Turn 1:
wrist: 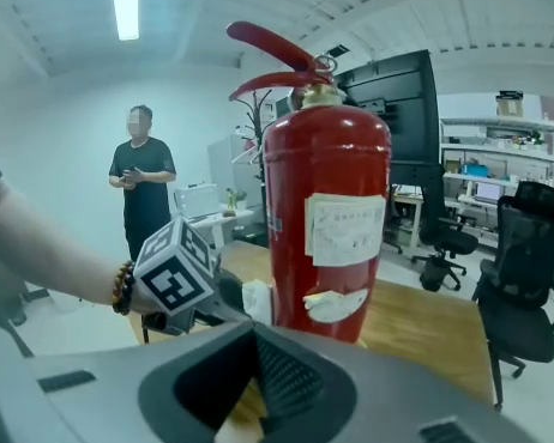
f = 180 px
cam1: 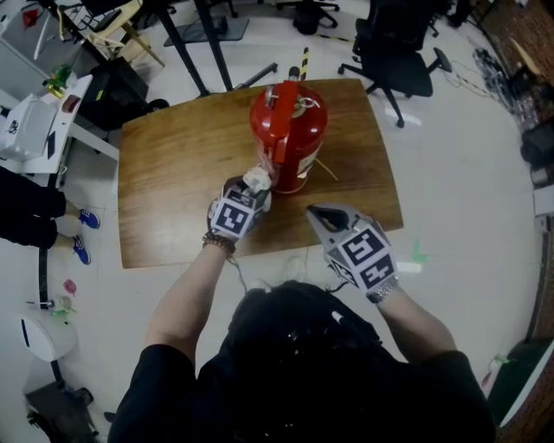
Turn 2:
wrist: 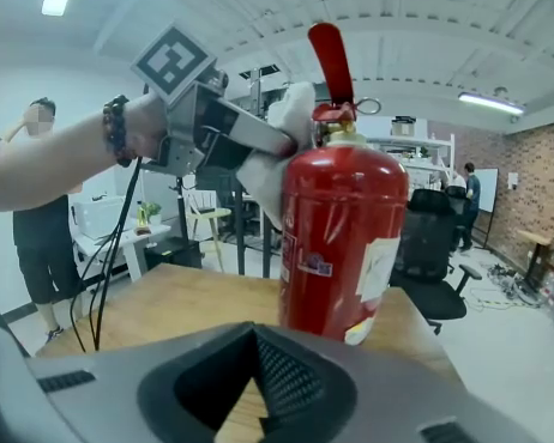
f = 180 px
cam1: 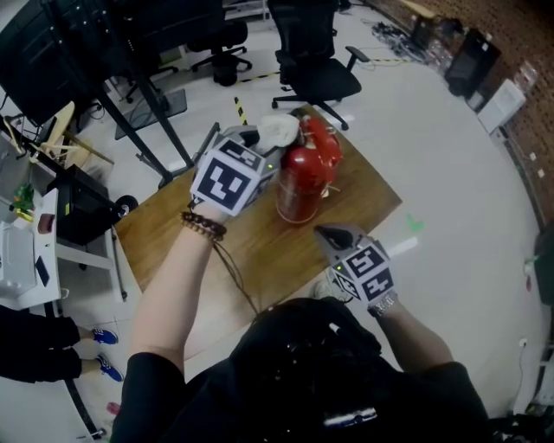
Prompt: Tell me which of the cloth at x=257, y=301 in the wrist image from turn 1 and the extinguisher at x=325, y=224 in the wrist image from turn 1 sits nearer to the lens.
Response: the extinguisher

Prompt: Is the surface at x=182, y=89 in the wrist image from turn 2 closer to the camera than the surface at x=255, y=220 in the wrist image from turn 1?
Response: yes

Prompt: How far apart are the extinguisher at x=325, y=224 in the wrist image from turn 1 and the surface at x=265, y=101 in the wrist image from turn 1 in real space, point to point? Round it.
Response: 2.9 m

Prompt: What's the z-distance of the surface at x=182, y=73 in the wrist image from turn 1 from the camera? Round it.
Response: 1.8 m

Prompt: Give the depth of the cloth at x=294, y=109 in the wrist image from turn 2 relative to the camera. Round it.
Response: 0.2 m

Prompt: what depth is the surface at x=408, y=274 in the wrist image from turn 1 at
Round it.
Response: 1.7 m

